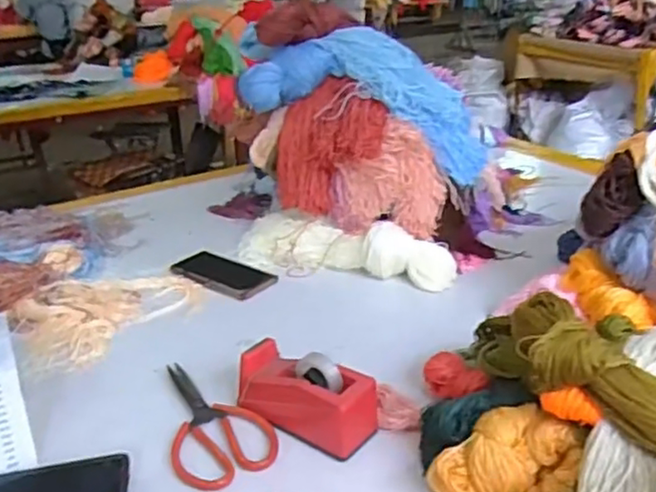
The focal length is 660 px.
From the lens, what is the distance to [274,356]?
0.71 metres

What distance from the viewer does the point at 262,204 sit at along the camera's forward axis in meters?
1.24

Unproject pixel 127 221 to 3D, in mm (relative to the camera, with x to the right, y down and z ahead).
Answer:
(-369, -45, 1212)

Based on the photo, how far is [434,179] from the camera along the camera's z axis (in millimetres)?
1038

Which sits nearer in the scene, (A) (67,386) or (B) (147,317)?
(A) (67,386)

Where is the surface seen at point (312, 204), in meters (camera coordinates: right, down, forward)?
(-0.024, -0.066, 1.031)

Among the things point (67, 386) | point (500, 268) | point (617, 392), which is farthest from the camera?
point (500, 268)

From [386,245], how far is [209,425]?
39.4cm

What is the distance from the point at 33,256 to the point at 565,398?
78.3 centimetres

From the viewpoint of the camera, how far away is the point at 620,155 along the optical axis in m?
0.75

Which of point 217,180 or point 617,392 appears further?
point 217,180

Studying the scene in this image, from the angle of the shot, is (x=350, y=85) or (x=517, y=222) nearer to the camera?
(x=350, y=85)

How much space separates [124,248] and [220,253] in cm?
17.2

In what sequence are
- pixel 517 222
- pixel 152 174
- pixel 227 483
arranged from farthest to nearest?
1. pixel 152 174
2. pixel 517 222
3. pixel 227 483

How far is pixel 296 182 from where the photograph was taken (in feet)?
3.37

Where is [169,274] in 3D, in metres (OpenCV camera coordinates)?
(-0.239, 0.043, 0.994)

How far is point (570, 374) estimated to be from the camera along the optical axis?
0.52 m

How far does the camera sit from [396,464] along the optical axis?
0.63 metres

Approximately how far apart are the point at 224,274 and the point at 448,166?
39.6 cm

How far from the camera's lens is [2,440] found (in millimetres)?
639

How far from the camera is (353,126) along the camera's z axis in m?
1.01

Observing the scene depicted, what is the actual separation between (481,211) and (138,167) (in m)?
1.62

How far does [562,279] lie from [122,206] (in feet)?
2.71
